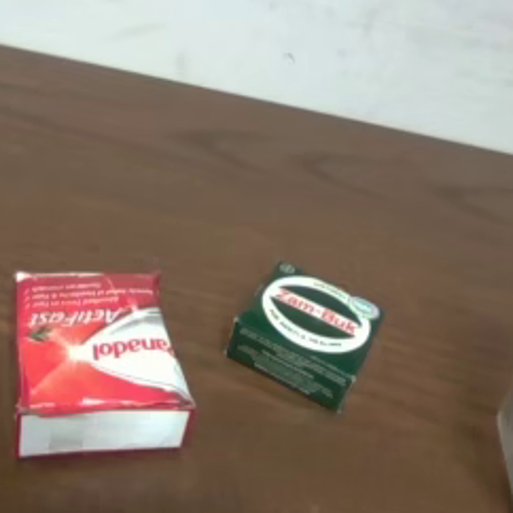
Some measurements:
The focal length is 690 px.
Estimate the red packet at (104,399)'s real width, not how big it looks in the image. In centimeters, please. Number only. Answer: 6.3
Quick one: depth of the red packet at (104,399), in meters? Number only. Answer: 0.267
